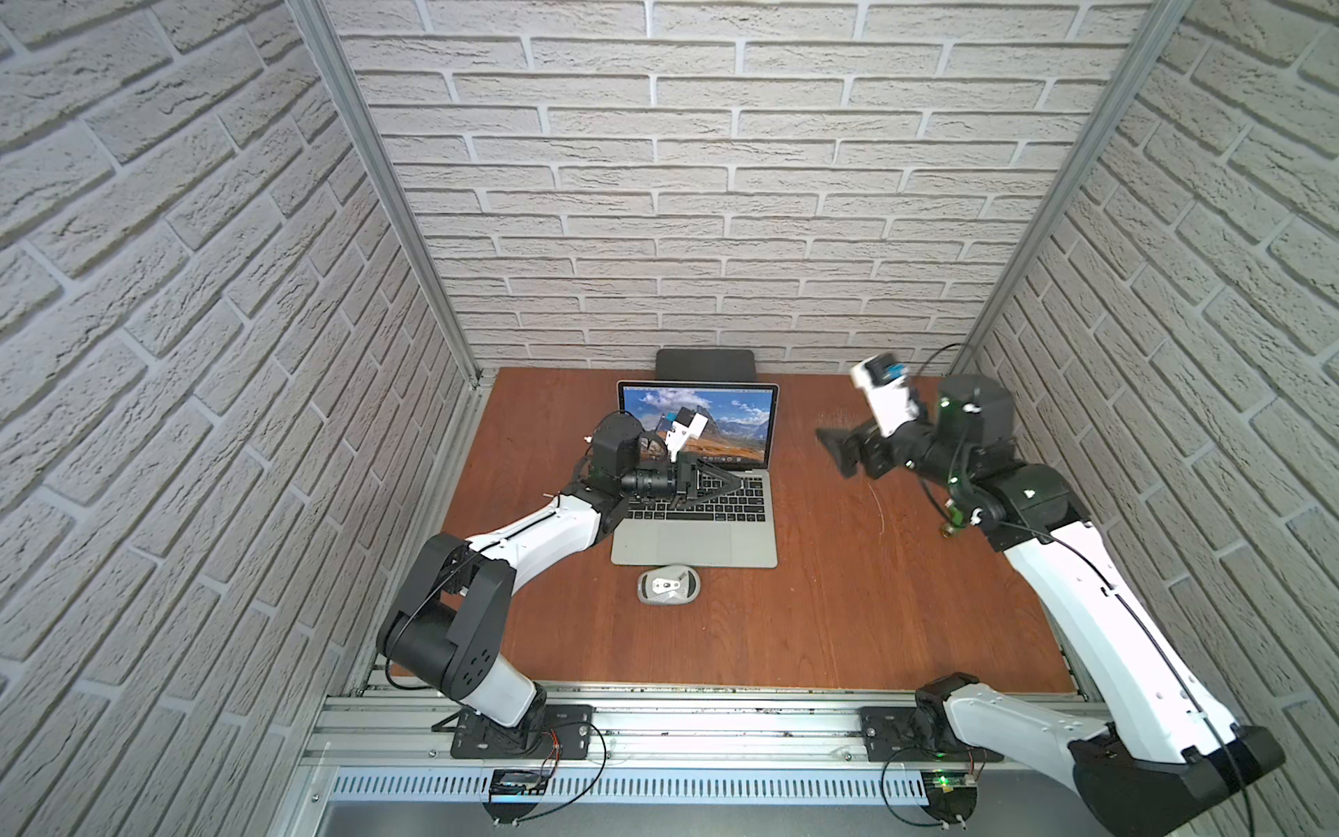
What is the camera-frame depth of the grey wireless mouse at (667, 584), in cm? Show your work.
Physical size: about 11.2 cm
Edges: (634, 584), (700, 584)
Size in pixels = 700 - 634 = 66 px
Focal length: about 510 px
Distance = focal length * physical size / size in pixels = 510 * 11.2 / 66 = 86.5 cm
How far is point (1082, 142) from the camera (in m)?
0.837
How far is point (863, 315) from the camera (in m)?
1.138
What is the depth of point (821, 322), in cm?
115.2
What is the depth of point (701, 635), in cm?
85.1
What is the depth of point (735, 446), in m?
1.011
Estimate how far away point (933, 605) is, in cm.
88.5
